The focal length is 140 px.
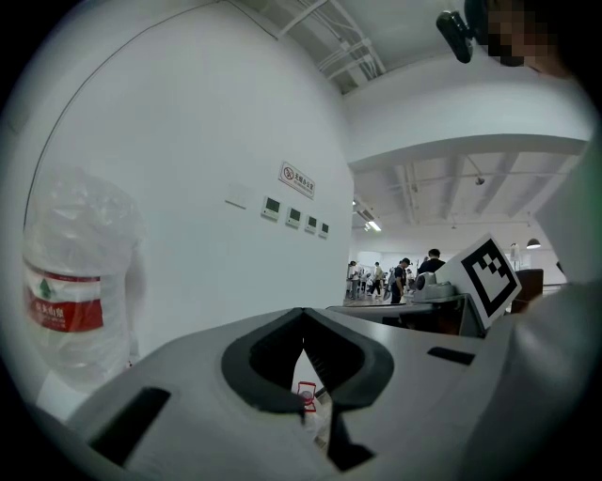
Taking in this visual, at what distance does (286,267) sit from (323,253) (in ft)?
0.978

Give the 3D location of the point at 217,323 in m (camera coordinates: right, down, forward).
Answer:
(-0.303, 0.308, 0.432)

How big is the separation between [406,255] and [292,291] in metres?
5.058

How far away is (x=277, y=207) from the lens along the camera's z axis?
25.10 inches

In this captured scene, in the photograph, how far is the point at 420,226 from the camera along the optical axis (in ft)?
13.520

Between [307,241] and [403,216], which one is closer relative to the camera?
[307,241]

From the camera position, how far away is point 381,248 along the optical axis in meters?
4.683

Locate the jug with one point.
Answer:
(71, 278)

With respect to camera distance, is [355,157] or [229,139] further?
[355,157]

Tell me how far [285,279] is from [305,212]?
0.369 meters

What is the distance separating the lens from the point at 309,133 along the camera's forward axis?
823mm

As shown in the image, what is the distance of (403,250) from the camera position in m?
4.253

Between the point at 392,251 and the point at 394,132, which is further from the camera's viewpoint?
the point at 392,251

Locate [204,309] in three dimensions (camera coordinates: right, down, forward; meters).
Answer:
(-0.330, 0.241, 0.406)

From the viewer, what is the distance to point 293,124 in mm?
720

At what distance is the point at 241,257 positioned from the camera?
1.693 feet

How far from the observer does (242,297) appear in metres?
0.511

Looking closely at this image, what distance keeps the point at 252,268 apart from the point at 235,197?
284mm
